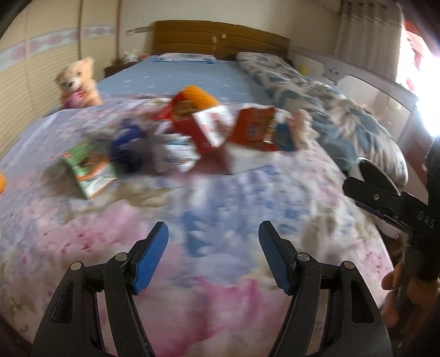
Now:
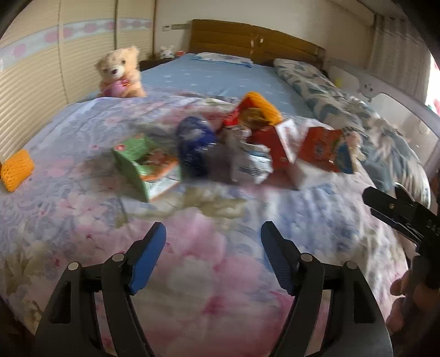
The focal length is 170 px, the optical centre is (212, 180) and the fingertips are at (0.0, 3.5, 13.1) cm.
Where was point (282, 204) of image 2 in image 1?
[211, 190]
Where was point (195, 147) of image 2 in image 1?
[117, 145]
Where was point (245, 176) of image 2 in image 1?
[171, 166]
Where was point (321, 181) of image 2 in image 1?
[258, 162]
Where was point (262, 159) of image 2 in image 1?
[182, 147]
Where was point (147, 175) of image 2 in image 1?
[84, 176]
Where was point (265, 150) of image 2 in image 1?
[184, 138]
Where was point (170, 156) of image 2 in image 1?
[102, 156]
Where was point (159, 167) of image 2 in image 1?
[94, 167]
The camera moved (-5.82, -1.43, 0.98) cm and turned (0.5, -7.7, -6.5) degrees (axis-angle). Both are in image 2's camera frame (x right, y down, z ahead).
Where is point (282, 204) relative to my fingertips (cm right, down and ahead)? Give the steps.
Same point in image 1: (211, 190)
Lens distortion: too large to triangulate
Depth by eye: about 18.6 cm
Right of the camera: about 8.2 cm
Down from the camera: about 2.8 cm
Offset = (right, down, depth) - fingertips = (8.2, 2.8, 18.6) - (0.0, 3.5, 13.1) = (8.2, -0.7, 5.5) cm
If I closed now, would that point be between the fingertips? no
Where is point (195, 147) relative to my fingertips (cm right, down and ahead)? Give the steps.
Same point in image 1: (117, 145)
Lens distortion: too large to triangulate
Depth by eye: about 17.0 cm
Right of the camera = (x - centre x) * depth / focal length = (195 - 212) * 17.0 / 170 = -1.7 cm
Down from the camera = (y - centre y) * depth / focal length = (147 - 180) * 17.0 / 170 = -3.3 cm
Offset = (right, down, depth) - fingertips = (-1.7, -3.3, 17.0) - (0.0, 3.5, 13.1) = (-1.7, -6.8, 3.9) cm
If I closed now, would that point be between the fingertips? no
